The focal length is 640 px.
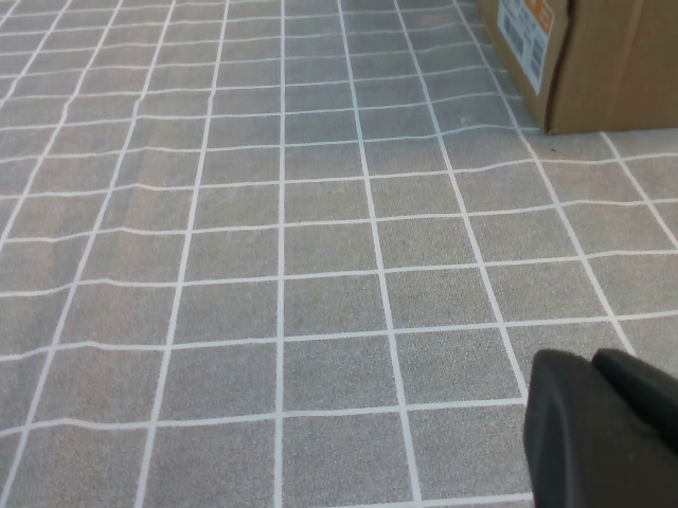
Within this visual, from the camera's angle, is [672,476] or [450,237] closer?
[672,476]

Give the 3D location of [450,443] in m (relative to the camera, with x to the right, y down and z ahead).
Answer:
(0.043, 0.066, 0.242)

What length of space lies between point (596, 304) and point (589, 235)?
0.159 feet

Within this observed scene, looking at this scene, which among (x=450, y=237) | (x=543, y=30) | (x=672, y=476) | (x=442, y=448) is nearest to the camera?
(x=672, y=476)

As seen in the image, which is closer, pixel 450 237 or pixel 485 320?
pixel 485 320

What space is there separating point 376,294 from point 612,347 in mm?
104

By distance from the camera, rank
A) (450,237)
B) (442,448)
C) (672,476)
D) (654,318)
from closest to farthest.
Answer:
(672,476), (442,448), (654,318), (450,237)

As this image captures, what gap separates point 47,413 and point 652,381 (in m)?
0.235

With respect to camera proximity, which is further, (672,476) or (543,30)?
(543,30)

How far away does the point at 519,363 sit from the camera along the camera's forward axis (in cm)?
26.8

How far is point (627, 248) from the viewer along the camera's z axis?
316 mm

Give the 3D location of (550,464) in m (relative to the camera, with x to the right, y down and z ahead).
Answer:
(0.032, 0.029, 0.096)

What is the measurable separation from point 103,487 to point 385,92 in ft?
1.022

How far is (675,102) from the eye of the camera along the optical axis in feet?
1.240

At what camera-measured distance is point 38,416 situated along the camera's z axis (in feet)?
0.853

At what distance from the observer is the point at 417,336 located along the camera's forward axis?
0.281m

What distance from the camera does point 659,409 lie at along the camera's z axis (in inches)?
3.47

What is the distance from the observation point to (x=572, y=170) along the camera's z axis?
36.6 centimetres

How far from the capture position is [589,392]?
0.093 m

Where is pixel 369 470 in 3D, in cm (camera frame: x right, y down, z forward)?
(1.2, 7.4, 23.6)

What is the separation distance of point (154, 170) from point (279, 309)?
0.143 meters

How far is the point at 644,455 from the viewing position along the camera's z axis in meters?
0.076

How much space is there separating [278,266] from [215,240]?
40 millimetres
